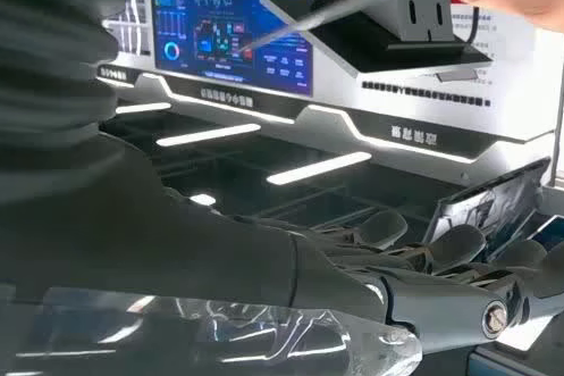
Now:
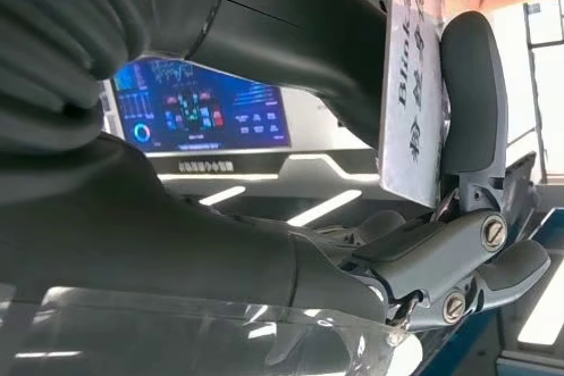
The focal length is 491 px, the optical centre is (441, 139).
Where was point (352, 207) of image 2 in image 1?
[360, 167]
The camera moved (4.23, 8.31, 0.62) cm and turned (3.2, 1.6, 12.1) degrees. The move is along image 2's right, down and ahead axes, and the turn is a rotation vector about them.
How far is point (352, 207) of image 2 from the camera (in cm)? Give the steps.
In image 1: (360, 167)
Lens distortion: small
Without the rotation = (360, 167) rotated by (-3.2, -1.6, -12.1) degrees = (356, 213)
Shift in y = 213 − 207 = 6 px, too small to triangulate
Estimated depth ≈ 619.6 cm
